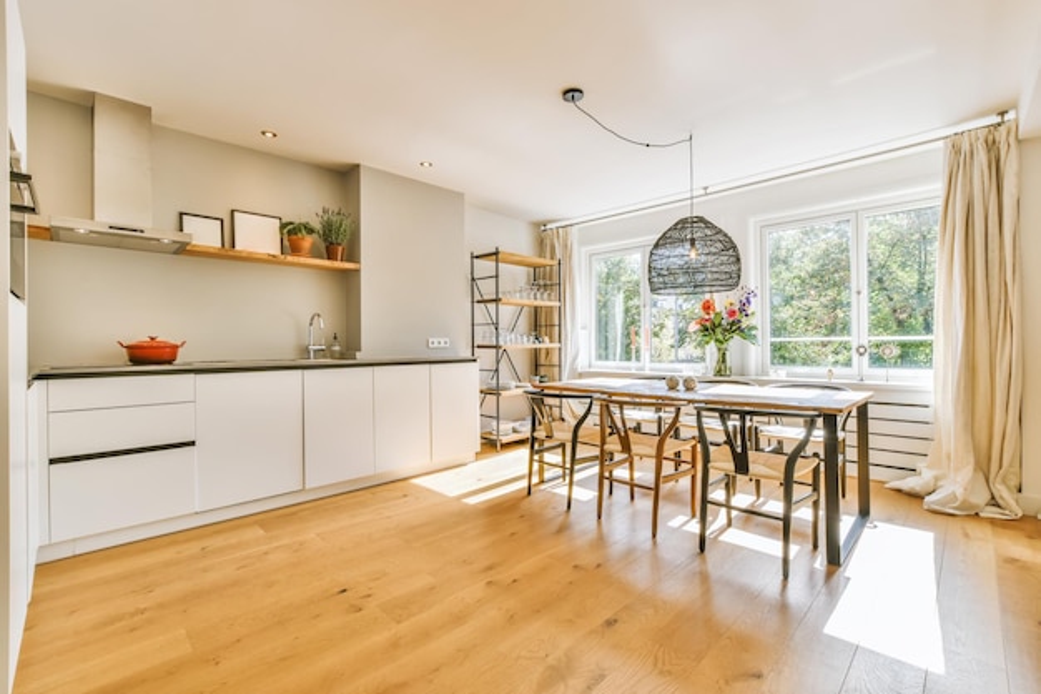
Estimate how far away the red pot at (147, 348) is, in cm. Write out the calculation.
Opposite edges: (118, 343), (185, 343)
True span ≈ 40.5 cm
Span in pixels = 185 - 118 = 67 px
Focal length ≈ 500 px
Depth = focal length · true span / span in pixels = 500 · 40.5 / 67 = 302.2 cm
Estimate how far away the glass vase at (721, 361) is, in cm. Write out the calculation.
Opposite edges: (722, 345), (722, 377)
True span ≈ 28.9 cm
Span in pixels = 377 - 345 = 32 px
Depth = focal length · true span / span in pixels = 500 · 28.9 / 32 = 451.6 cm
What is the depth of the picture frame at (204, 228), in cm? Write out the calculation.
Opposite edges: (179, 226), (224, 232)
True span ≈ 31.7 cm
Span in pixels = √((224 - 179)² + (232 - 226)²) = 45 px
Depth = focal length · true span / span in pixels = 500 · 31.7 / 45 = 352.2 cm
